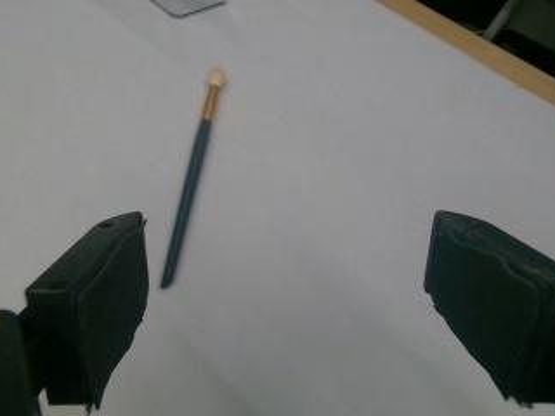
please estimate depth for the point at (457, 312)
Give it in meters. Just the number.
0.086
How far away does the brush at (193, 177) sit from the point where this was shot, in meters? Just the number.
0.206
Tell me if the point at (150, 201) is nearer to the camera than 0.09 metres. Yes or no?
No
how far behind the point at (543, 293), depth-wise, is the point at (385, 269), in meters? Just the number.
0.138
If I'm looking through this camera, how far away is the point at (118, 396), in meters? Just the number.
0.142
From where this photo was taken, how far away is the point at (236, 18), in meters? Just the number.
0.315
